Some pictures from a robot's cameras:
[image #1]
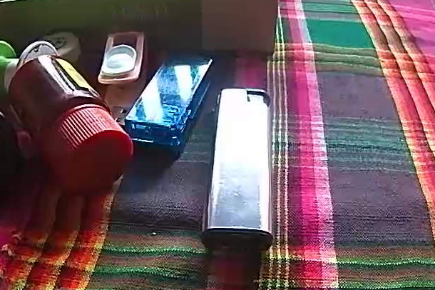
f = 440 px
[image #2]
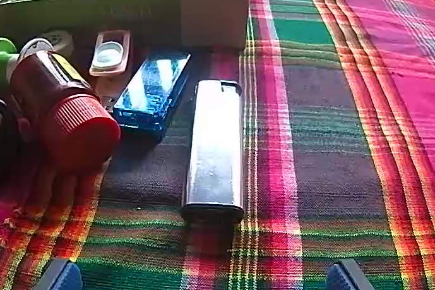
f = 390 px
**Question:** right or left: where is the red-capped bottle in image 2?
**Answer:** left

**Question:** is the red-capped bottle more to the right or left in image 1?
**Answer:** left

